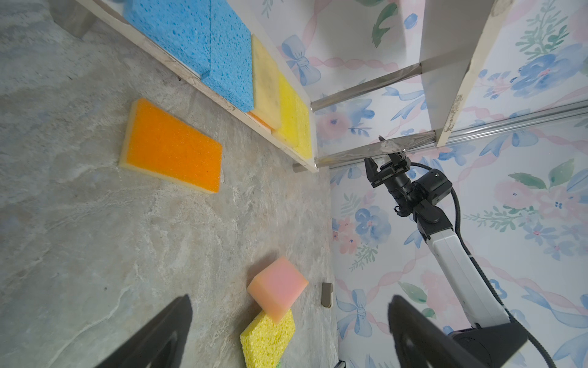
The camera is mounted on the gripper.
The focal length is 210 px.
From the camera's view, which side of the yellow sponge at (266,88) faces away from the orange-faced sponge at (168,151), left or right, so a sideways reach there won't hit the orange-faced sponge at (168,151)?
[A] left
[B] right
[B] right
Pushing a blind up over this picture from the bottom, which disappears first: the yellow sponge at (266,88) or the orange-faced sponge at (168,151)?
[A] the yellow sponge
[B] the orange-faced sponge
[B] the orange-faced sponge
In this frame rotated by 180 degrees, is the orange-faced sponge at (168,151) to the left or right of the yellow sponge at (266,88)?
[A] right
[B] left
[A] right
